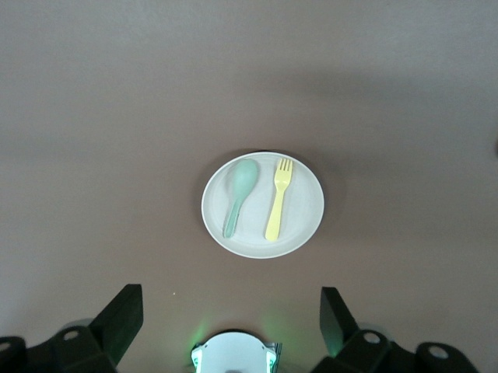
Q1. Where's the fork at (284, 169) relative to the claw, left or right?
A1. Right.

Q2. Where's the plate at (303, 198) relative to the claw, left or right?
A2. Right.

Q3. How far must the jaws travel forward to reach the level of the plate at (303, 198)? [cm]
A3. 34.6 cm.

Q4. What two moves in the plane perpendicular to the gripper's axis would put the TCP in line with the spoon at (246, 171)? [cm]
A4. Right by 0.2 cm and up by 6.4 cm.

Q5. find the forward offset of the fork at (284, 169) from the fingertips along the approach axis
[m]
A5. 0.320 m.

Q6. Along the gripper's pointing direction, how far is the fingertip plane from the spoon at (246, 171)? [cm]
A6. 30.5 cm.

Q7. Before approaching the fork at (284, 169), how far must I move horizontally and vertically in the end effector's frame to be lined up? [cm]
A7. Right by 6.2 cm and up by 6.7 cm.

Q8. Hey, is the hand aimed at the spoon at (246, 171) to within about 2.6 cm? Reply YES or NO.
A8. NO.

